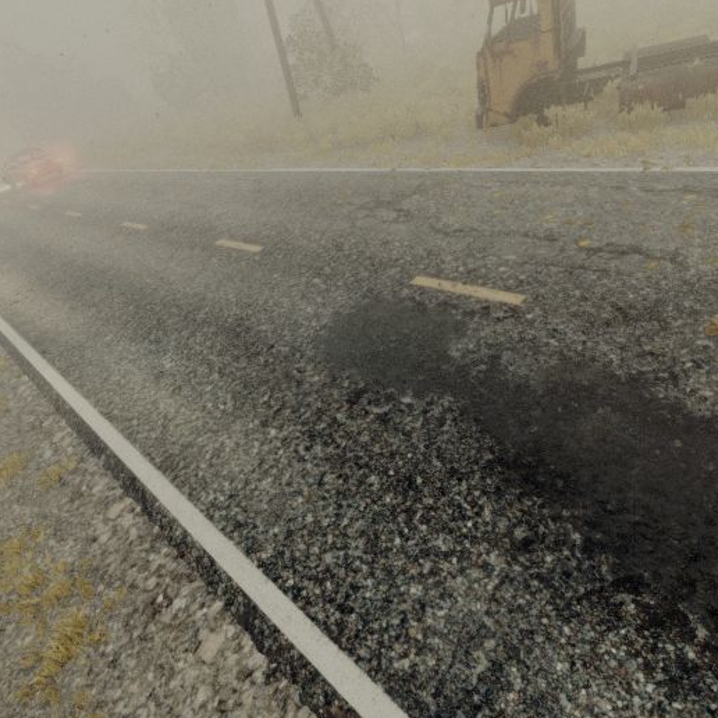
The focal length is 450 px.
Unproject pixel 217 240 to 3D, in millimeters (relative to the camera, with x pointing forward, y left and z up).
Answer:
(9070, 2748, 2361)

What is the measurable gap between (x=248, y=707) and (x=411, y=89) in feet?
57.7

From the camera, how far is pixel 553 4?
7.44 m

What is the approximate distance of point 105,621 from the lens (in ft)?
12.4

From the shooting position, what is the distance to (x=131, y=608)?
3.78m

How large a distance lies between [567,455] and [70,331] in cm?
814

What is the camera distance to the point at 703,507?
262cm

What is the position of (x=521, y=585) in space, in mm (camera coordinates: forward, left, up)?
(2700, -1018, -1405)

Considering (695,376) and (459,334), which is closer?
(695,376)

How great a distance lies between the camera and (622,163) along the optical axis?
6.86 m

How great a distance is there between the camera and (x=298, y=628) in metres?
3.04

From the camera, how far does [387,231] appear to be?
702 cm

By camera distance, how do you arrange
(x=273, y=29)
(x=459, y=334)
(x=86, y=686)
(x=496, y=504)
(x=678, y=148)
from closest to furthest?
(x=496, y=504) < (x=86, y=686) < (x=459, y=334) < (x=678, y=148) < (x=273, y=29)

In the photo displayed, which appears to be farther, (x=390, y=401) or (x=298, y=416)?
(x=298, y=416)

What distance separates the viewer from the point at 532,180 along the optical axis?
703cm

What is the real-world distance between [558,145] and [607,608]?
327 inches

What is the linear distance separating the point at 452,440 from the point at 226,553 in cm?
204

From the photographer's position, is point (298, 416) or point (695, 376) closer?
point (695, 376)

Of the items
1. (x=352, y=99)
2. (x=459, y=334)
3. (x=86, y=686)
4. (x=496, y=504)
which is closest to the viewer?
(x=496, y=504)

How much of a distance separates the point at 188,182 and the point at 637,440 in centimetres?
1444

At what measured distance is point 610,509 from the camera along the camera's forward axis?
9.22 feet

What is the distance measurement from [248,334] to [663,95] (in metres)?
8.29
